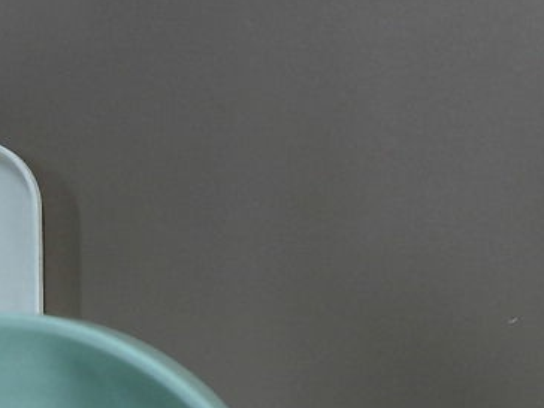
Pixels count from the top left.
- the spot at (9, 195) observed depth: 14.2 inches
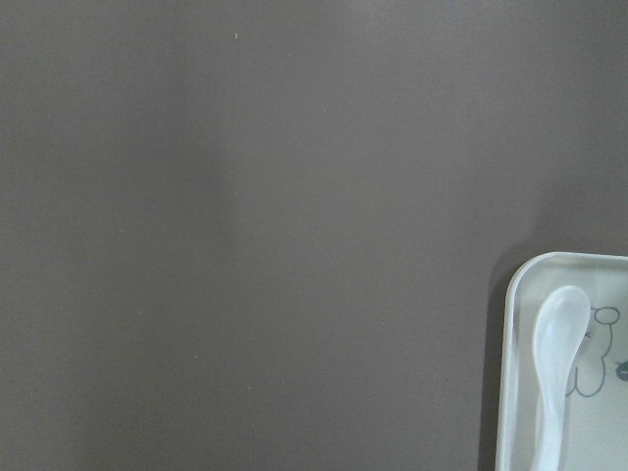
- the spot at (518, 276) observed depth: 11.7 inches
